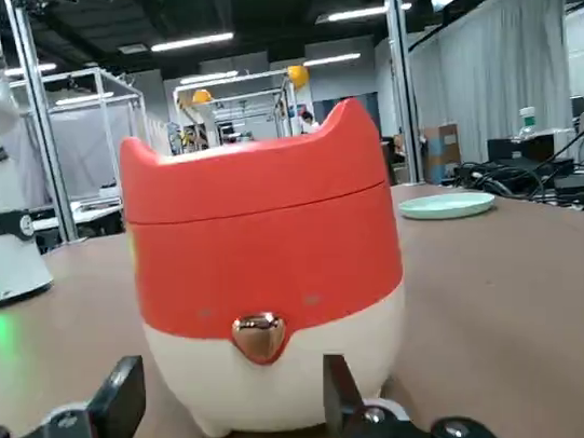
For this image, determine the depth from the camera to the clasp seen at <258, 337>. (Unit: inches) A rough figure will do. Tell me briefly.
I'd say 8 in.
